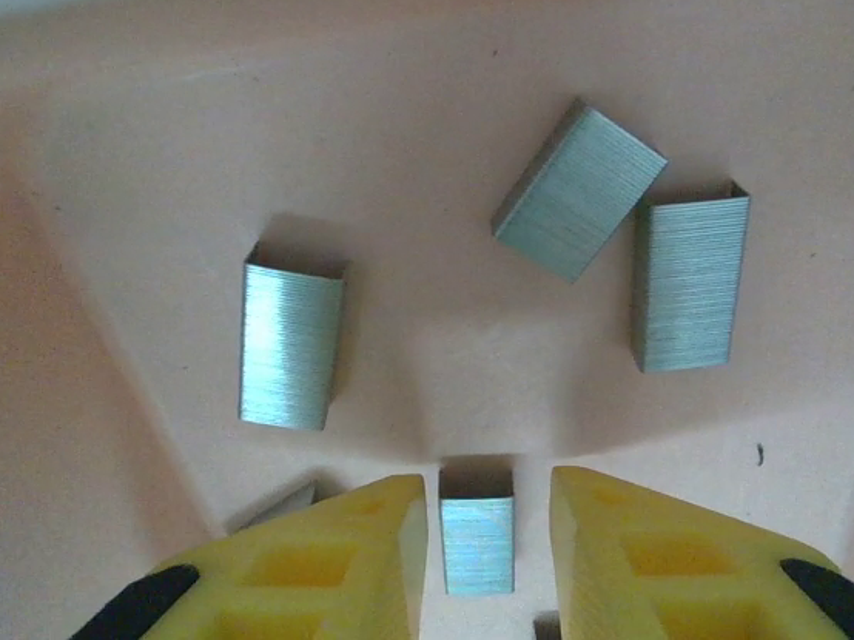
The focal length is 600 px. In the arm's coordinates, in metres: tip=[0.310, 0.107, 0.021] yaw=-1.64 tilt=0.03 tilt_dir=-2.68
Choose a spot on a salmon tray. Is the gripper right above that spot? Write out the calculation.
Salmon tray: pixel (452, 37)
Spot straight below the gripper: (488, 464)
Error right in the image ≈ -0.004 m
Error up in the image ≈ 0.067 m
Image right, in the arm's axes = (cos(yaw), sin(yaw)) = (cos(-1.64), sin(-1.64)) = (-0.069, -0.998)
Image up, in the arm's axes = (-sin(yaw), cos(yaw)) = (0.998, -0.069)
Move = error right * image right + error up * image up = -0.004 * (-0.069, -0.998) + 0.067 * (0.998, -0.069) = (0.067, -0.001) m
New position = tip + move = (0.310, 0.107) + (0.067, -0.001) = (0.377, 0.106) m
Distance to move = sqrt(0.067^2 + (-0.001)^2) = 0.067 m
Lined up (within 0.02 m)? 0.067 >= 0.02, so no
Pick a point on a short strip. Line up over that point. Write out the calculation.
Short strip: pixel (475, 546)
Spot straight below the gripper: (488, 464)
Error right in the image ≈ -0.003 m
Error up in the image ≈ -0.015 m
Image right, in the arm's axes = (cos(yaw), sin(yaw)) = (cos(-1.64), sin(-1.64)) = (-0.069, -0.998)
Image up, in the arm's axes = (-sin(yaw), cos(yaw)) = (0.998, -0.069)
Move = error right * image right + error up * image up = -0.003 * (-0.069, -0.998) + (-0.015) * (0.998, -0.069) = (-0.015, 0.004) m
New position = tip + move = (0.310, 0.107) + (-0.015, 0.004) = (0.295, 0.111) m
Distance to move = sqrt((-0.015)^2 + 0.004^2) = 0.016 m
Lined up already (within 0.02 m)? 0.016 < 0.02, so yes
